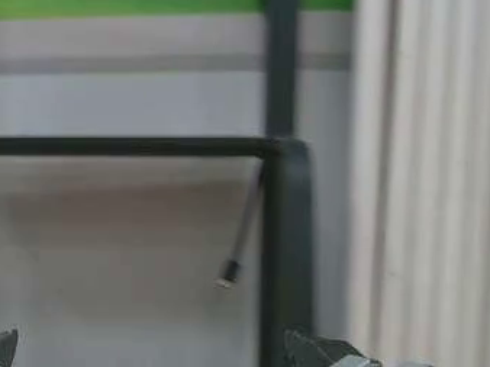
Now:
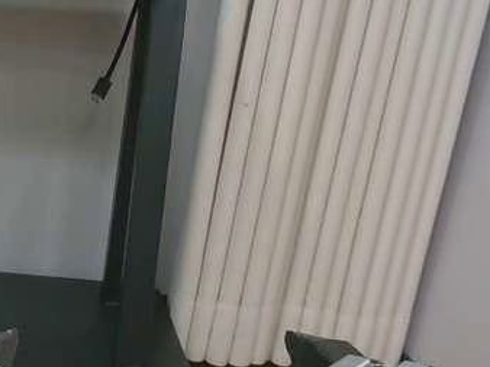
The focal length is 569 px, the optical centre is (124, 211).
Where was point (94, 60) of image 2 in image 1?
[218, 229]
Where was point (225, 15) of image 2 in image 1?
[357, 182]
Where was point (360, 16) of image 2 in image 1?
out of view
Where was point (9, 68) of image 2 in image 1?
[133, 248]
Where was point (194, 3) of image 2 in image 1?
[320, 162]
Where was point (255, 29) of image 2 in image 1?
[395, 194]
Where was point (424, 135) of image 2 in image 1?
out of view
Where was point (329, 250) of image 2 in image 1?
out of view
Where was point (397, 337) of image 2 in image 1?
out of view
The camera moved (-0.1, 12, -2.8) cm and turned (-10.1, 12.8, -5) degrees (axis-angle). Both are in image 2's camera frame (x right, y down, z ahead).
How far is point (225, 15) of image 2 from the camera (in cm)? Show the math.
In image 1: (357, 182)
Lens distortion: small
With the camera's turn undone = (357, 182) rotated by (10.1, -12.8, 5) degrees = (228, 99)
Disparity in y = 99 - 15 = 84 px
Pixels from centre = 99 - 211 = -112 px
Depth = (focal length * move down - pixels from centre * move ahead) / disparity = (569 * 12 - (-112) * (-2.8)) / 84 = (6828 - 313.6) / 84 = 6514.4 / 84 = 77.6 cm
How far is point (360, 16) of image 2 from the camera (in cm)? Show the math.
In image 1: out of view, so can't triangulate
Estimated depth: about 76.4 cm
